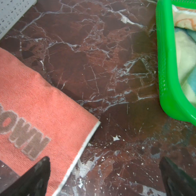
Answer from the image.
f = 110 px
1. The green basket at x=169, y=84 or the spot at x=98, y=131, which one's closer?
green basket at x=169, y=84
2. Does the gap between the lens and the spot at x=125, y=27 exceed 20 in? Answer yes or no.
no
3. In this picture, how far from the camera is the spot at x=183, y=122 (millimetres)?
211
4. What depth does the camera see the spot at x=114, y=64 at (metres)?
0.258
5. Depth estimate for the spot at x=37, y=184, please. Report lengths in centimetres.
7.9
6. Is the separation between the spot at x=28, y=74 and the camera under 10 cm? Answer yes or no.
no
